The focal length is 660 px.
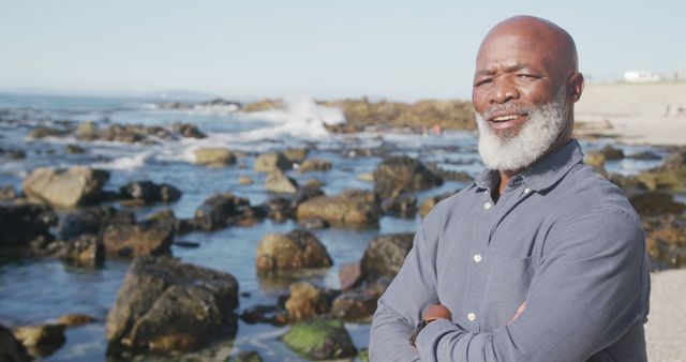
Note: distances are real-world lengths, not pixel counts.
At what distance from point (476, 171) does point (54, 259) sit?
19764 millimetres

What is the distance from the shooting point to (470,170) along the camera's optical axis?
2944 centimetres

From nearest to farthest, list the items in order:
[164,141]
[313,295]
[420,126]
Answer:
1. [313,295]
2. [164,141]
3. [420,126]

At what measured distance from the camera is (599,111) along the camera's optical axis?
220 feet

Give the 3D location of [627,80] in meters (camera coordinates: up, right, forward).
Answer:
(10.98, 31.18, 72.44)

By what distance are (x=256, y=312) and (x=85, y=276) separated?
400 cm

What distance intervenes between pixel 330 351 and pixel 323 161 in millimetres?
22041

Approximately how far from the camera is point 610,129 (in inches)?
1983

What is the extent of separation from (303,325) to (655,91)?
215ft

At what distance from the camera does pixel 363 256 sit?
39.6 ft

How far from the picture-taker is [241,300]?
10.2m

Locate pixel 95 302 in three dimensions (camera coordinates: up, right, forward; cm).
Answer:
(-188, -382, 1023)

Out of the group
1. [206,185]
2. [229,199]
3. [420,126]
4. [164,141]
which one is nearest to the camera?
[229,199]

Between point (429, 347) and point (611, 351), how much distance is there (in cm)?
59

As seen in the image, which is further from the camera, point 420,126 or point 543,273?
point 420,126

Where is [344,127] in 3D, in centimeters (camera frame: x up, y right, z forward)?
(446, 14, 5559)

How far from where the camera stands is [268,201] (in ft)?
62.2

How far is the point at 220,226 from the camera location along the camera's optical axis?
54.0 ft

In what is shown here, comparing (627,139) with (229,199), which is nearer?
(229,199)

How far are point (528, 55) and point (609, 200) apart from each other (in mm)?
617

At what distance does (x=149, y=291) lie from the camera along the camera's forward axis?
8.82 m

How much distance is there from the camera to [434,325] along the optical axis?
2.37 meters

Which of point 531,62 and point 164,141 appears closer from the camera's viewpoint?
point 531,62
